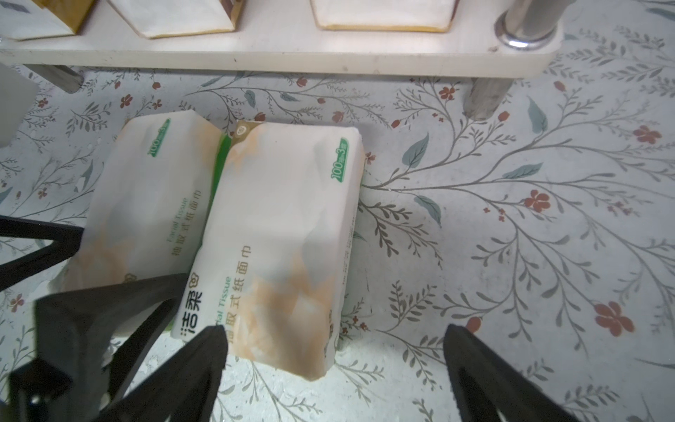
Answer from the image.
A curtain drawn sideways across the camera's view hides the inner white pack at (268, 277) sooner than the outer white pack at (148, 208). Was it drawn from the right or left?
Right
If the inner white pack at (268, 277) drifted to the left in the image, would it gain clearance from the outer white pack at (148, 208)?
No
